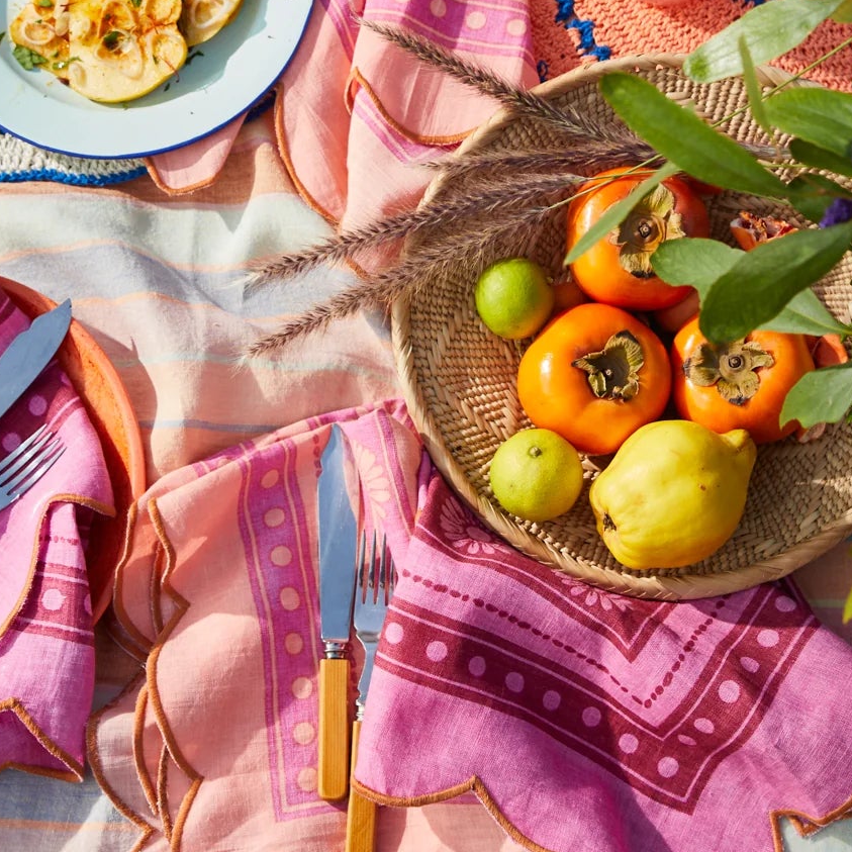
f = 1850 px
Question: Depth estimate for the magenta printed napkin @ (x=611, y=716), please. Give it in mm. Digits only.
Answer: 999

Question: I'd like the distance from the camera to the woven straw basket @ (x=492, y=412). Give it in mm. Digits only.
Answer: 1049

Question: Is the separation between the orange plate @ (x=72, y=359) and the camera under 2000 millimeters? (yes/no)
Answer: Yes.

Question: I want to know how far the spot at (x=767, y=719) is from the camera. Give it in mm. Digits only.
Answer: 983

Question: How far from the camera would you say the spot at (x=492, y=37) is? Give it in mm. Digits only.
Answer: 1096

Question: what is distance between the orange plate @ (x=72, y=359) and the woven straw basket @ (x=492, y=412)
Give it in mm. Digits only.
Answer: 240

